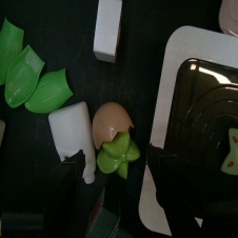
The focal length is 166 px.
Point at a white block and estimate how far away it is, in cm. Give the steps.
Position in the image: (109, 26)
Opposite edges: (95, 28), (119, 30)
Apparent size = √((119 - 95)² + (30 - 28)²) = 24 px
Actual size ≈ 2.1 cm
Distance from the camera = focal length · actual size / apparent size = 166 · 2.1 / 24 = 14.5 cm
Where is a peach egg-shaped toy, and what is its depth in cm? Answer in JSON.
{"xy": [112, 121], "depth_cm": 15.9}
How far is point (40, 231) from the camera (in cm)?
6.9
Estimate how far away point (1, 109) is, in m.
0.19
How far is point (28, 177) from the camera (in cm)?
20.1
